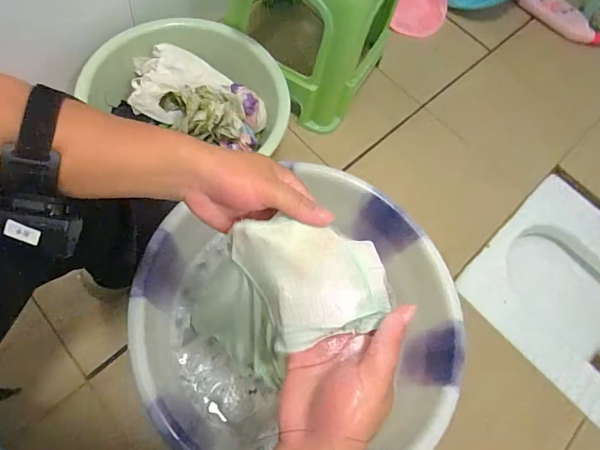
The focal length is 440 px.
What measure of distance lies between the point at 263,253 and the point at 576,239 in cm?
87.8

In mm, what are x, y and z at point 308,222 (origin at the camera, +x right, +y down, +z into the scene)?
(4, -3, 307)

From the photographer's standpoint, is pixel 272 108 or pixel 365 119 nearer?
pixel 272 108

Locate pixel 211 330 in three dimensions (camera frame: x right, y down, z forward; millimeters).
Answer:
(-92, 106, 448)

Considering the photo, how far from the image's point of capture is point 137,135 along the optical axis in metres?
0.292

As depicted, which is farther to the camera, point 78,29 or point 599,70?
point 599,70

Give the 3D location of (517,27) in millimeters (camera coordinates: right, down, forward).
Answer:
(550, -510, 1130)

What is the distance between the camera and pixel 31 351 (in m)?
0.694

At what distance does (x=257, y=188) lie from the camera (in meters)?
0.298

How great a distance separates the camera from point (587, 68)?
1.111 metres

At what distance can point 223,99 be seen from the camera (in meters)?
0.773

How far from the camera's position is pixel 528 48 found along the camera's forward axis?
1104 millimetres

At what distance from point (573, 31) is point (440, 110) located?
44.0cm

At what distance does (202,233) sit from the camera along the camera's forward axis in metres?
0.748

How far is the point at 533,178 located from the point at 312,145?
478 millimetres

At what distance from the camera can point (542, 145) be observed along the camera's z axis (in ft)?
3.326

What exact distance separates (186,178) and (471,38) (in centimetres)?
103.9

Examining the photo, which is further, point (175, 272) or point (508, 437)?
point (508, 437)

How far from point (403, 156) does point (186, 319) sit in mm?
564

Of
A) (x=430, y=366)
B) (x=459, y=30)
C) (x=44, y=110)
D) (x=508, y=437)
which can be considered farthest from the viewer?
(x=459, y=30)

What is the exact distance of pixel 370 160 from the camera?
0.937 m

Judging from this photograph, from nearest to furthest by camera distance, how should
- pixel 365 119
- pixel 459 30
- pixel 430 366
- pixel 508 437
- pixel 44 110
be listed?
pixel 44 110, pixel 430 366, pixel 508 437, pixel 365 119, pixel 459 30

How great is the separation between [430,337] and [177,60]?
64.7 centimetres
